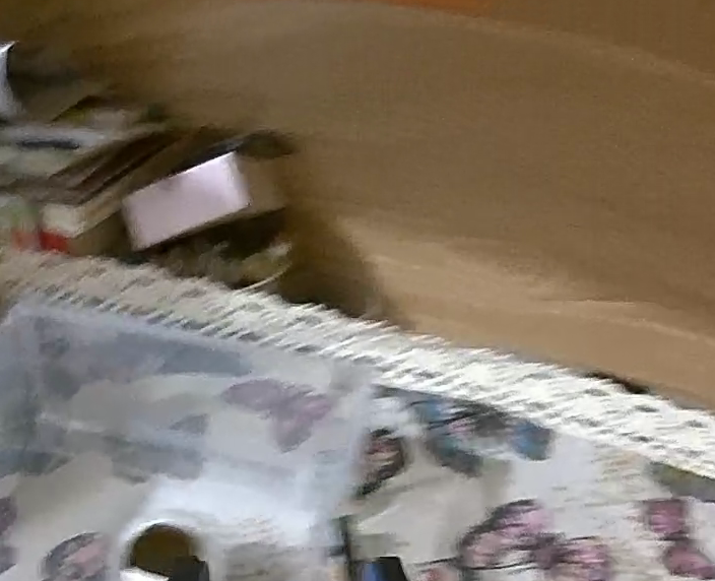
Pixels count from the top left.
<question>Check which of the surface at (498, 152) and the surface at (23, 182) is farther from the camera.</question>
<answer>I think the surface at (498, 152).</answer>
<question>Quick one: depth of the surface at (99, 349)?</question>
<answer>Roughly 0.250 meters.</answer>
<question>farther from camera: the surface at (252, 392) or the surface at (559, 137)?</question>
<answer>The surface at (559, 137) lies farther out.</answer>
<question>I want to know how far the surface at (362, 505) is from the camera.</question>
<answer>The surface at (362, 505) sits about 0.270 meters away.</answer>
